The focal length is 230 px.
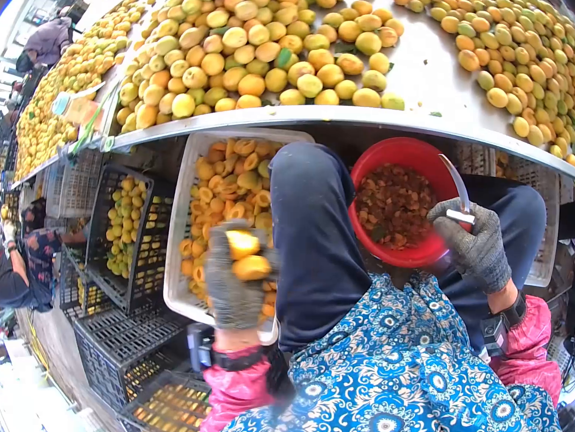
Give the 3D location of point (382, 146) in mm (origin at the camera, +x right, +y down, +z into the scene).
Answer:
(226, -168, 509)

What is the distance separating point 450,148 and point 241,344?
870 mm

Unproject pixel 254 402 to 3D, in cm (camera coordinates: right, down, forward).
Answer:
(-4.8, 26.6, 25.5)

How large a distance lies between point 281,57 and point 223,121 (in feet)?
0.519

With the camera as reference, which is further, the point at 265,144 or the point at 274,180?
the point at 265,144

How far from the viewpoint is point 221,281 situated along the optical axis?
0.796 feet

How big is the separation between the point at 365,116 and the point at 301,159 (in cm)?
13.6

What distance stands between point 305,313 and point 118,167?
76.6 cm

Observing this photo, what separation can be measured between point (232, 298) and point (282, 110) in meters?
0.285

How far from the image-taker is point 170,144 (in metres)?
0.885

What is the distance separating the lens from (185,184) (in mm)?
598

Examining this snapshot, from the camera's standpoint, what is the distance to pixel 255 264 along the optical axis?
27.4 centimetres

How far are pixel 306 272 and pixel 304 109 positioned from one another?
25.0cm

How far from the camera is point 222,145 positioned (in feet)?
2.053

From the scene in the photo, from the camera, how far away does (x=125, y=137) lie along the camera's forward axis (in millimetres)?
432

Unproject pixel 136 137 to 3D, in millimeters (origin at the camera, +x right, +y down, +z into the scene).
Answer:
(-334, -178, 419)

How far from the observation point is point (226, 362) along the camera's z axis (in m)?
0.253

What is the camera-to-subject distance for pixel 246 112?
362mm

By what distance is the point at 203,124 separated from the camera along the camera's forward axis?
0.378 m
